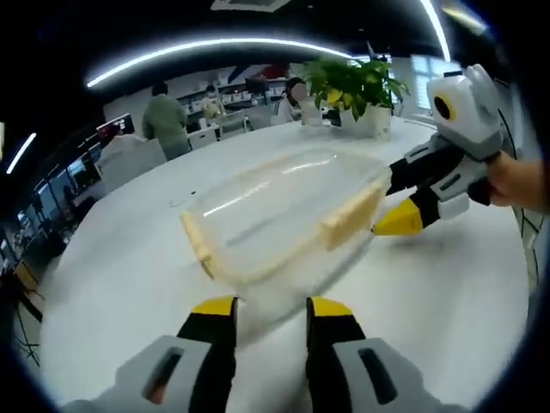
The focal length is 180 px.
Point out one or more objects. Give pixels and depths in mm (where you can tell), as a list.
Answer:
- white table (112, 283)
- clear plastic container (275, 206)
- potted plant (357, 87): 420 mm

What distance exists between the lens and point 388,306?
108 mm

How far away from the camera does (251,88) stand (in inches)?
146.44

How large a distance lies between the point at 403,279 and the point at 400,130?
2.883ft

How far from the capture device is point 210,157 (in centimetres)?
61.4

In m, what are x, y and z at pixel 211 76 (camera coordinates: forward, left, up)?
(4.258, 1.907, 4.311)

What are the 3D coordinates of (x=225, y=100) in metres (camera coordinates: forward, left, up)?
(4.848, 1.499, 3.612)

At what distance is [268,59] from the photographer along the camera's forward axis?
14.999ft

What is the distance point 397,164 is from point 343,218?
12.9 cm

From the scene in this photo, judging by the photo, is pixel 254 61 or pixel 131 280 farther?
pixel 254 61

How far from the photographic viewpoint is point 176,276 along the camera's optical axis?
17.4 centimetres

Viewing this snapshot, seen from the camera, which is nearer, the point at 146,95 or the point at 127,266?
the point at 127,266

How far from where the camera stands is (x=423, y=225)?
0.373 ft

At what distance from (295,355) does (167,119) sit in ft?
8.056

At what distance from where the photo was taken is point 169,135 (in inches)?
73.22

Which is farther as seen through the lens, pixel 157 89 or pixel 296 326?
pixel 157 89

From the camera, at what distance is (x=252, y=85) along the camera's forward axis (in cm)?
369.0

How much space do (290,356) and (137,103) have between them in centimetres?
581.0
